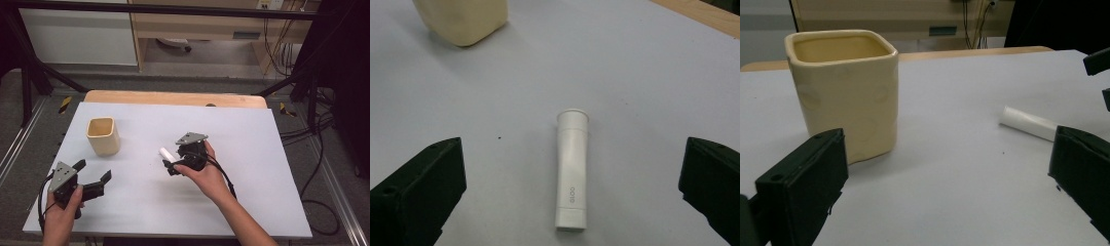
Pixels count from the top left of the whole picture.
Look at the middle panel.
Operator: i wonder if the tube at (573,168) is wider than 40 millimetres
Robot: no
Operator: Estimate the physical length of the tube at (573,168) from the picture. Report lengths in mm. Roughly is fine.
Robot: 88
